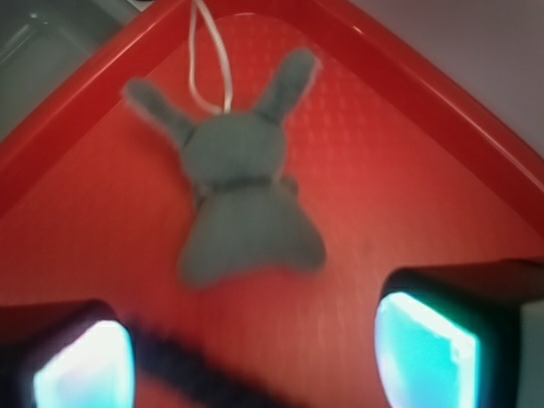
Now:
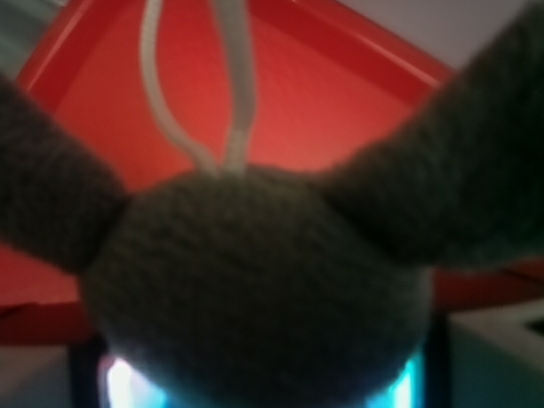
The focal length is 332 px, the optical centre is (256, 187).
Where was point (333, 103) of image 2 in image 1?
[404, 166]
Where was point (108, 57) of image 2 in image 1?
[179, 71]
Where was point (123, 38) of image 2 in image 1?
[199, 56]
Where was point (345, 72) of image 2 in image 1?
[421, 137]
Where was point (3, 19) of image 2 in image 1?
[77, 11]
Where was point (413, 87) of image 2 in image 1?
[492, 166]
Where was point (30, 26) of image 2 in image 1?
[104, 24]
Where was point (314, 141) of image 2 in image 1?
[378, 202]
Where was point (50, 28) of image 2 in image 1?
[129, 28]
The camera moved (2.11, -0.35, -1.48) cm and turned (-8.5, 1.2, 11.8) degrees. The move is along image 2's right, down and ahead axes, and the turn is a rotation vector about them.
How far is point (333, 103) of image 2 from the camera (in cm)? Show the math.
Match in image 1: (404, 166)
Lens distortion: small
Corrected for the turn = (404, 166) rotated by (8.5, -1.2, -11.8) degrees = (387, 86)
Parallax in x = 387 − 333 = 54 px
Pixels from centre = 387 − 256 = 131 px
Depth = (focal length × move right − pixels from centre × move ahead) / parallax = (332 × 2.11 − 131 × (-1.48)) / 54 = (700.52 − (-193.88)) / 54 = 894.4 / 54 = 16.6 cm
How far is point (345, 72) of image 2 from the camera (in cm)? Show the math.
Match in image 1: (421, 137)
Lens distortion: small
Corrected for the turn = (421, 137) rotated by (8.5, -1.2, -11.8) degrees = (400, 53)
Parallax in x = 400 − 345 = 55 px
Pixels from centre = 400 − 256 = 144 px
Depth = (focal length × move right − pixels from centre × move ahead) / parallax = (332 × 2.11 − 144 × (-1.48)) / 55 = (700.52 − (-213.12)) / 55 = 913.64 / 55 = 16.6 cm
